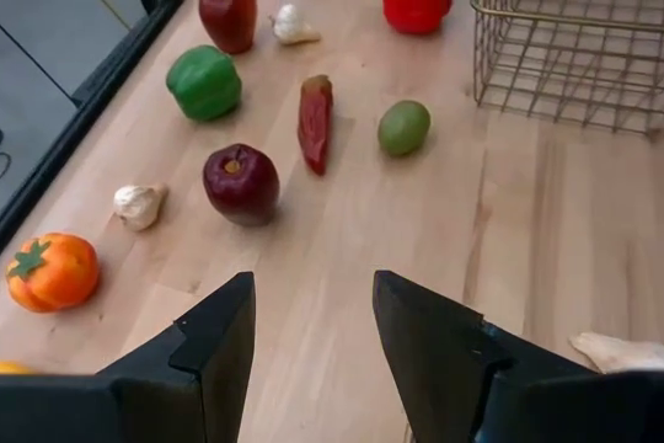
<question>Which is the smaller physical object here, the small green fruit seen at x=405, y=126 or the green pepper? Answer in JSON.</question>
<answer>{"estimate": "small green fruit"}</answer>
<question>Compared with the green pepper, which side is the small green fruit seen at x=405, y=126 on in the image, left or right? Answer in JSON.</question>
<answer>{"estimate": "right"}</answer>
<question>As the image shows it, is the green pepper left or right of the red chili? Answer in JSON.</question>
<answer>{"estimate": "left"}</answer>
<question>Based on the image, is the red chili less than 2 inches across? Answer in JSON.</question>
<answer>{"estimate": true}</answer>
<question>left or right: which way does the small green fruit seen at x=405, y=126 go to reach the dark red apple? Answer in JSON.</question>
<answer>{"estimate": "left"}</answer>
